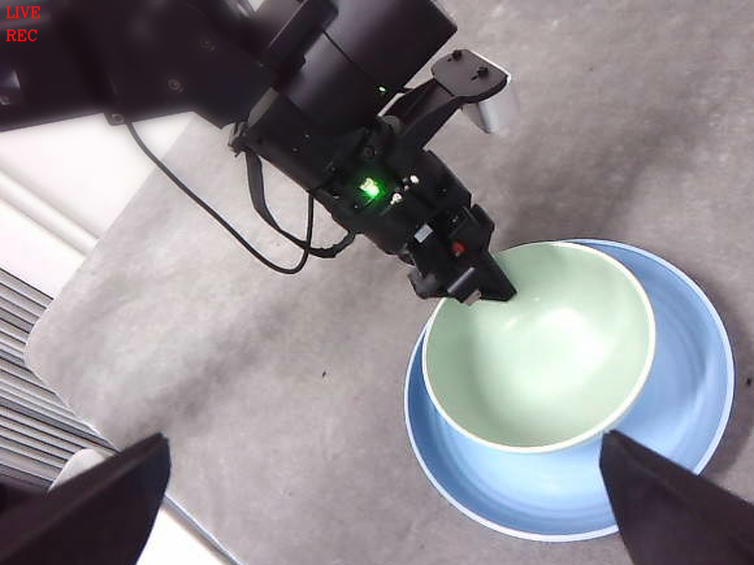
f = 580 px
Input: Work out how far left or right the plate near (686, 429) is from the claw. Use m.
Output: 0.166 meters to the right
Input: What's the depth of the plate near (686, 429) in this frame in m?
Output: 0.326 meters
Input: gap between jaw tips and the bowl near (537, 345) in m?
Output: 0.293 meters
